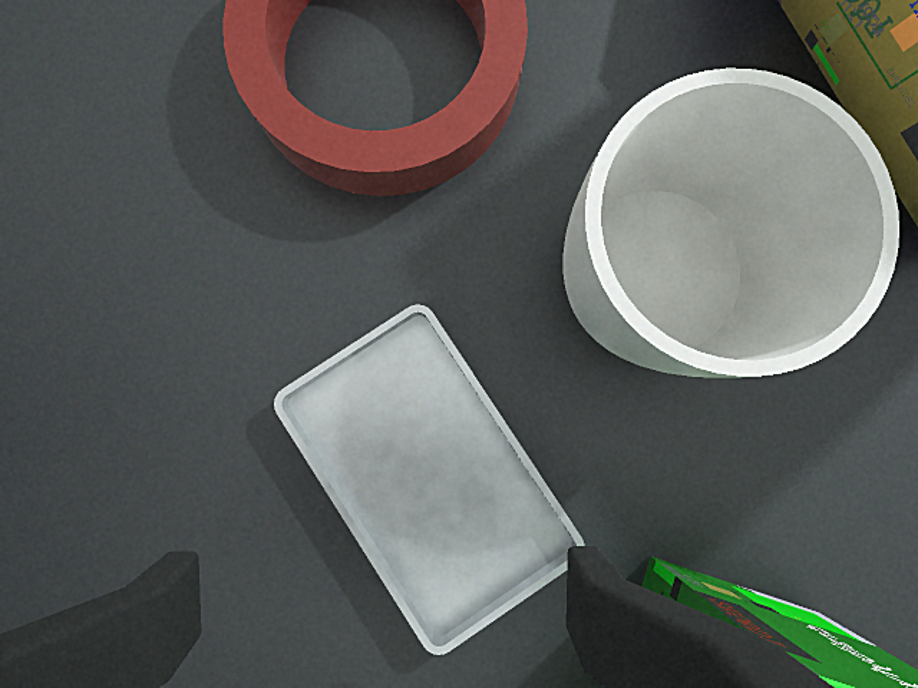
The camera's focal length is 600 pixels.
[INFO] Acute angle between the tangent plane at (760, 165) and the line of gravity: 5°
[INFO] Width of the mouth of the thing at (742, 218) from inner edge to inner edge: 7.4 cm
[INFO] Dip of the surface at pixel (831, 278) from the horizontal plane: 87°
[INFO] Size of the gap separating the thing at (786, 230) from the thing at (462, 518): 4.1 cm
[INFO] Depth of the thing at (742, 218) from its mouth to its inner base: 6.5 cm
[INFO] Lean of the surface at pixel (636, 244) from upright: 90°
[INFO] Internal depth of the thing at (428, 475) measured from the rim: 0.9 cm
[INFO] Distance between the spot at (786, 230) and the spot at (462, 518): 14.6 cm
